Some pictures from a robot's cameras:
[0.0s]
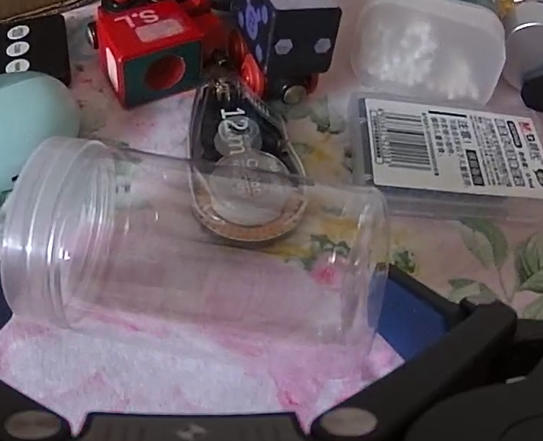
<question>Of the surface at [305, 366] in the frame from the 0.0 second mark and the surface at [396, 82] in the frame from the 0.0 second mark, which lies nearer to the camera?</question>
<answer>The surface at [305, 366] in the frame from the 0.0 second mark</answer>
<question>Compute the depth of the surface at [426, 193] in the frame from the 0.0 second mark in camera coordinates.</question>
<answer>185 mm</answer>
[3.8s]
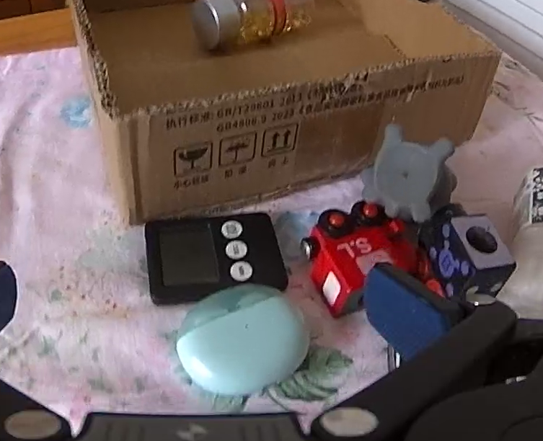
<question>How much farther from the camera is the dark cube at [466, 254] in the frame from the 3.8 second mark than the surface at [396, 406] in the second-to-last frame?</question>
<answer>169 mm</answer>
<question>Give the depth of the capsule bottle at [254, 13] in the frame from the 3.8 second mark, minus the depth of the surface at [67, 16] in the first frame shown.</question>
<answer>138 mm</answer>
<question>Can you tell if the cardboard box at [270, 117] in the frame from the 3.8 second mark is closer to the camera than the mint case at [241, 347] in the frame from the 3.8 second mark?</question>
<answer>No</answer>
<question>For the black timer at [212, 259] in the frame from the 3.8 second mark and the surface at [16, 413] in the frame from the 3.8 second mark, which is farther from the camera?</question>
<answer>The black timer at [212, 259] in the frame from the 3.8 second mark</answer>
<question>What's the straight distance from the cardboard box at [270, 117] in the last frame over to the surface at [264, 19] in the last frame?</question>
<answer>152 mm</answer>
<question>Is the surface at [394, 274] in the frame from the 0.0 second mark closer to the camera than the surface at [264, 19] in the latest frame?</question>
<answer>Yes</answer>
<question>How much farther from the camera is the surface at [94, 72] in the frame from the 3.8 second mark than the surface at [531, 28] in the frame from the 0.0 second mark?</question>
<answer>51 mm</answer>
